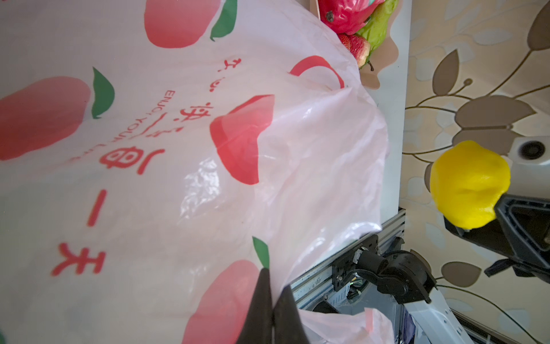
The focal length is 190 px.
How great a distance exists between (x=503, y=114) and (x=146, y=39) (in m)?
0.771

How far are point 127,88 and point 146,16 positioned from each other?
5.0 centimetres

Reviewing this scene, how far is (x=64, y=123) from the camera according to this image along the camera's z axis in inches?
4.54

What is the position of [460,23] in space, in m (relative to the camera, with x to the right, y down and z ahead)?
(0.533, -0.404, 0.552)

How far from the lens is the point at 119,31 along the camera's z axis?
5.04 inches

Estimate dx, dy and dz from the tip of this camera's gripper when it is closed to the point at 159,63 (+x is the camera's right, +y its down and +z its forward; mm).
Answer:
(-79, -123, 40)

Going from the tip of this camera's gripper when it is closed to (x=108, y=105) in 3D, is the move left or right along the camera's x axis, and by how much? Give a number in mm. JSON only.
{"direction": "left", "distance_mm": 107}

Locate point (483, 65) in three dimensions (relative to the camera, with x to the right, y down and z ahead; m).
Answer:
(0.563, -0.275, 0.520)

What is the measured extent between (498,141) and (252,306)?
74.9 cm

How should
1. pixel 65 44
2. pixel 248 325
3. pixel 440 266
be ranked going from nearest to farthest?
pixel 248 325 → pixel 65 44 → pixel 440 266

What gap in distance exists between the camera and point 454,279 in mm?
613

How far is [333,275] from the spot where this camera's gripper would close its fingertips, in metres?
0.417

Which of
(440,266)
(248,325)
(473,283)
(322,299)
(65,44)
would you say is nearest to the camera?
(248,325)

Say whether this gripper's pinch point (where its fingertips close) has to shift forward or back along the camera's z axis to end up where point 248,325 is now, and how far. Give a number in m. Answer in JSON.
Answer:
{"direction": "back", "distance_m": 0.031}

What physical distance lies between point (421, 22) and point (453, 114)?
303 mm

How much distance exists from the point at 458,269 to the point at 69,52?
3.019ft

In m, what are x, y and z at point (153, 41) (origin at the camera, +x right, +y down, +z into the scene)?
(-0.084, -0.086, 0.134)

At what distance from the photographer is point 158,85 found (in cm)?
13.1

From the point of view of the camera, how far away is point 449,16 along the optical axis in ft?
1.874

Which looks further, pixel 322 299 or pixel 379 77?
pixel 379 77

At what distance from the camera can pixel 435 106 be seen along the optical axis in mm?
602

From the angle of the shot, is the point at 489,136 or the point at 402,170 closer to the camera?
the point at 489,136

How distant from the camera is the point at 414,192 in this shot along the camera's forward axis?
0.664 m

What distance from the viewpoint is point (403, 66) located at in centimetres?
60.1

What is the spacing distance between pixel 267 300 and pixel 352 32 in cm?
38.4

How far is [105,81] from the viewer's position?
0.408 feet
